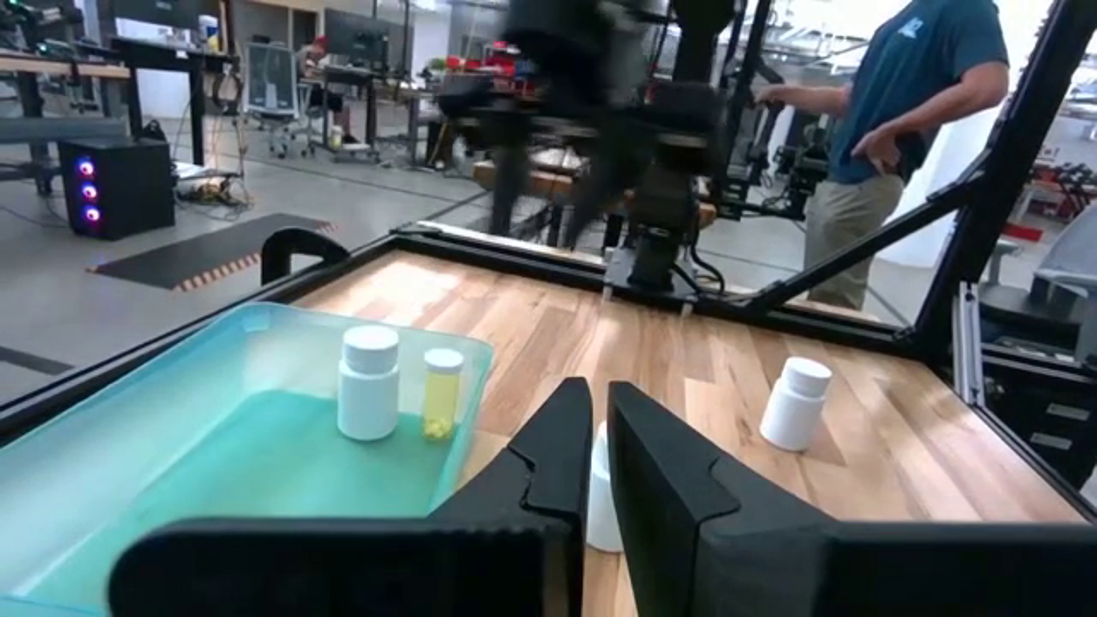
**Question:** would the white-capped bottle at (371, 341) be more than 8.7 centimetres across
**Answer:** no

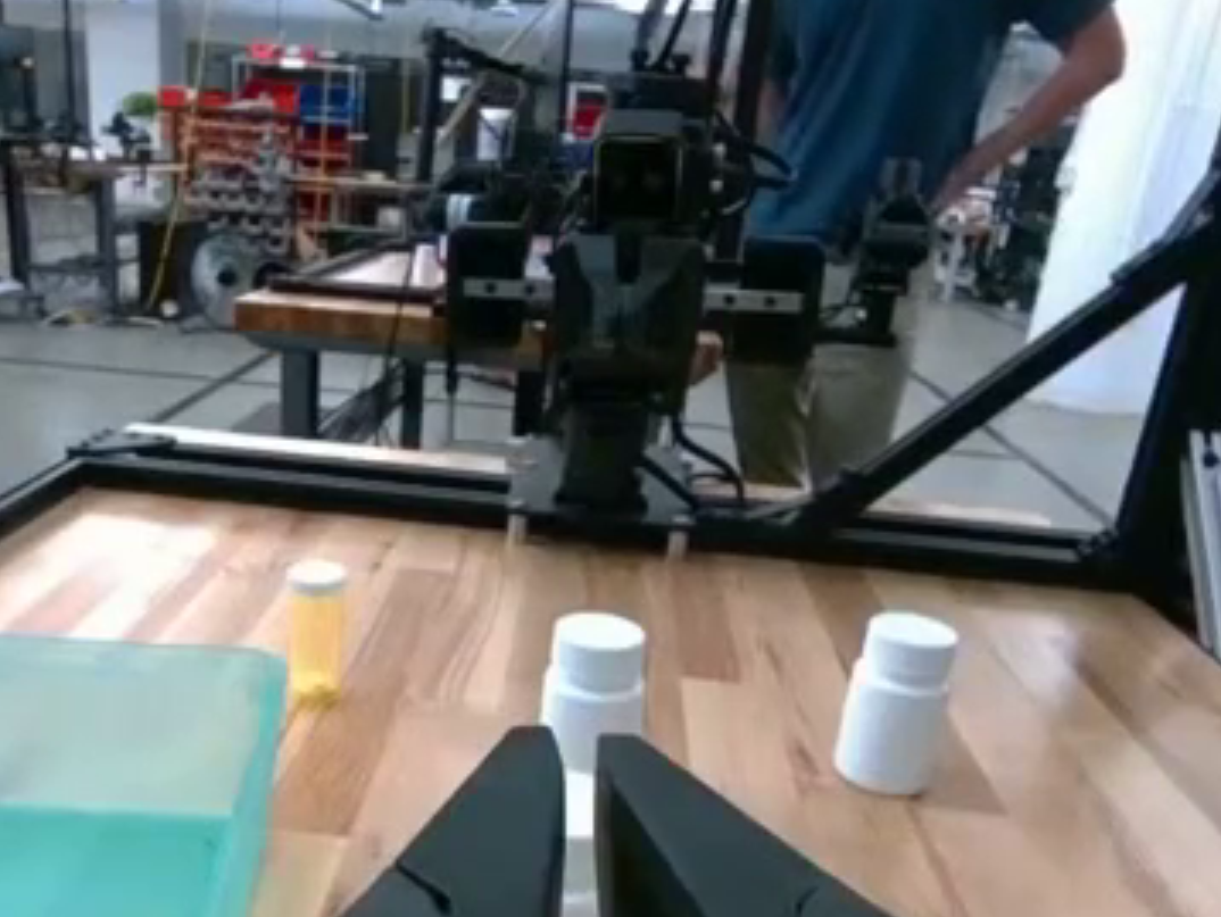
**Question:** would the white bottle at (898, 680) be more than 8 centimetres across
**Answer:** no

